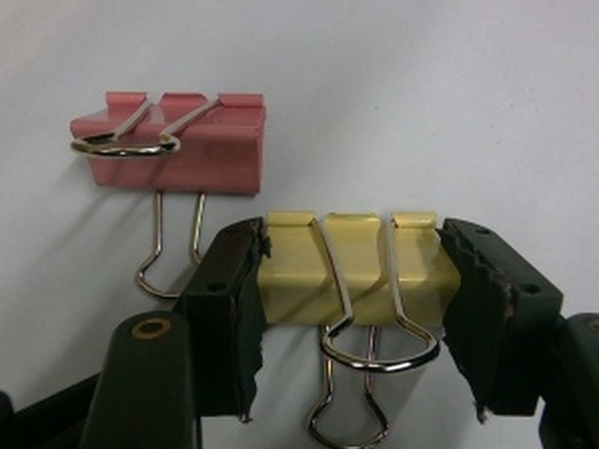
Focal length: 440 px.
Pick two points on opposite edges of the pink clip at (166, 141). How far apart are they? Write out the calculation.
True span ~ 2.5 cm
Edges: (166, 190), (167, 96)
Apparent span = sqrt((167 - 166)**2 + (190 - 96)**2) = 94 px
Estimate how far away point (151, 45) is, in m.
0.128
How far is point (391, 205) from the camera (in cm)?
11.7
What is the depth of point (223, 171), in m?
0.107
